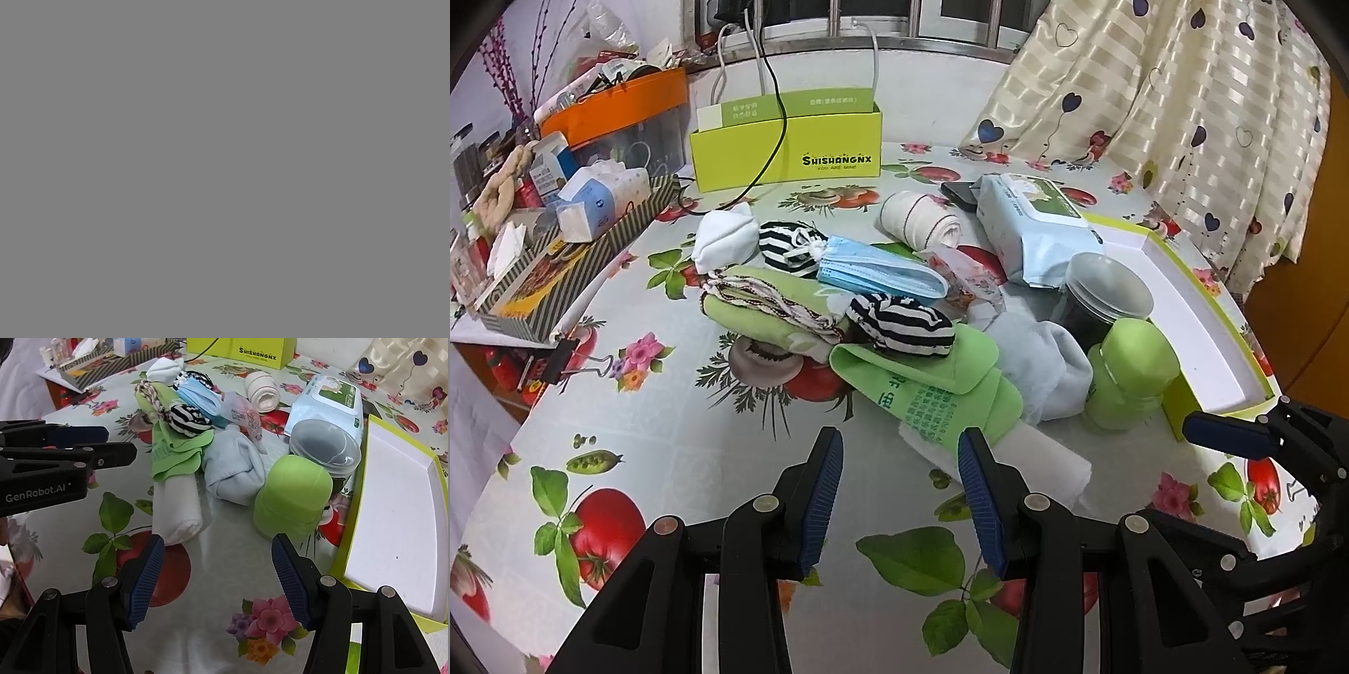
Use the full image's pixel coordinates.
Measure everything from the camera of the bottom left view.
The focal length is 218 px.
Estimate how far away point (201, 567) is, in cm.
16.4
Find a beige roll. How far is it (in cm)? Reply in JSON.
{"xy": [263, 393], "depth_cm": 28.5}
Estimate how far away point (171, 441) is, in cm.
21.0
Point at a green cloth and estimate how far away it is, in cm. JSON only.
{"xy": [178, 450], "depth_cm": 20.3}
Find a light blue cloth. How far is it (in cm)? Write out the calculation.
Position in the image: (235, 467)
Opposite edges: (215, 498), (250, 440)
Apparent span = √((250 - 215)² + (498 - 440)²) = 68 px
True span ≈ 6.0 cm
Distance from the camera = focal length × true span / apparent span = 218 × 6.0 / 68 = 19.2 cm
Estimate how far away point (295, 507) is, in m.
0.135
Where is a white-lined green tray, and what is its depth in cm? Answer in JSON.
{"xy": [397, 524], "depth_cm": 18.2}
